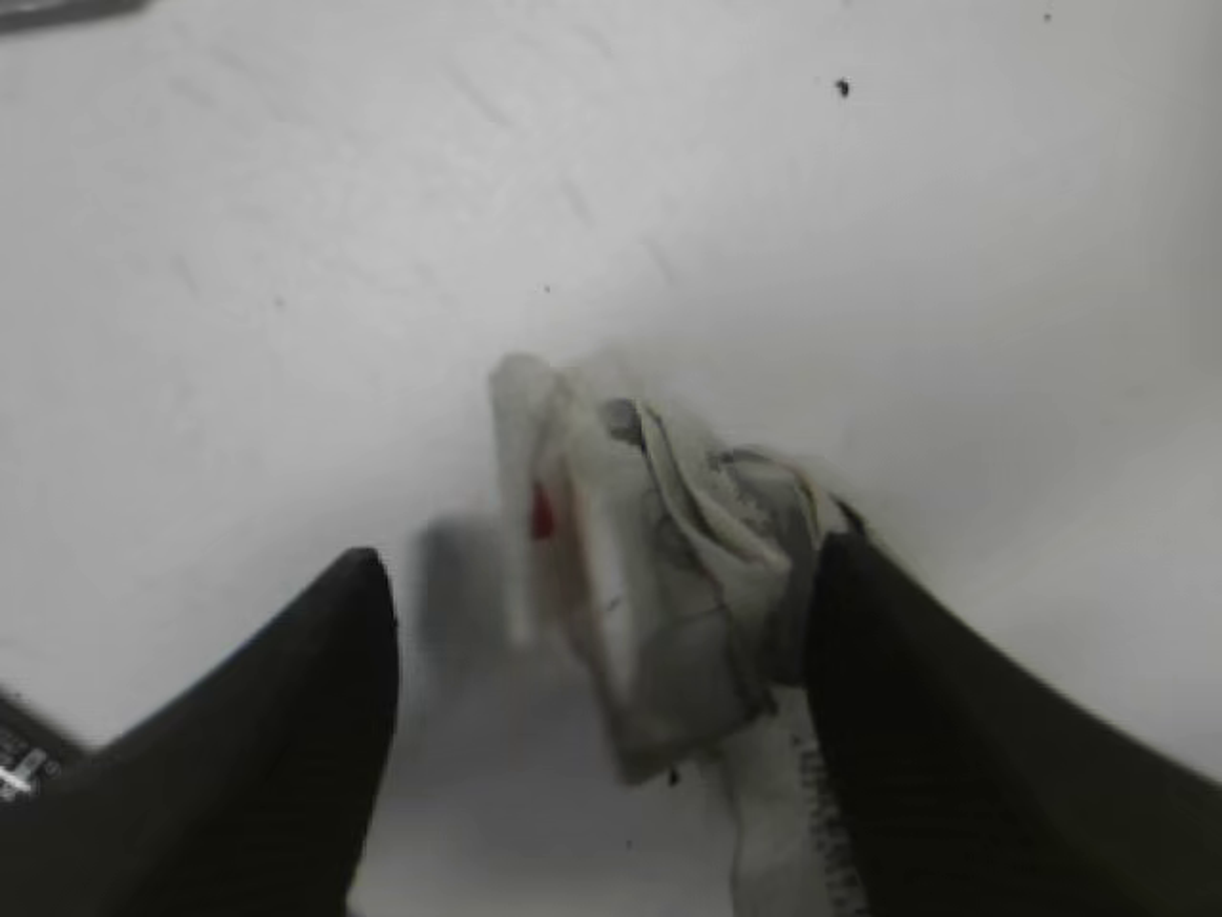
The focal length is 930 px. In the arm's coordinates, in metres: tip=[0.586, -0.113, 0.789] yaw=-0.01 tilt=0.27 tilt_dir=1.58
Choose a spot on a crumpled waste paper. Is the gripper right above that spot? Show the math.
Crumpled waste paper: at (669, 574)
Where the gripper would land: (607, 620)
Error right in the image ≈ 0.008 m
Error up in the image ≈ 0.007 m
Image right, in the arm's axes = (cos(yaw), sin(yaw)) = (cos(-0.01), sin(-0.01)) = (1.000, -0.010)
Image up, in the arm's axes = (-sin(yaw), cos(yaw)) = (0.010, 1.000)
Move = error right * image right + error up * image up = 0.008 * (1.000, -0.010) + 0.007 * (0.010, 1.000) = (0.008, 0.007) m
Target = tip + move = (0.586, -0.113) + (0.008, 0.007) = (0.594, -0.106) m
Distance to move = sqrt(0.008^2 + 0.007^2) = 0.011 m
Lined up (within 0.02 m)? 0.011 < 0.02, so yes
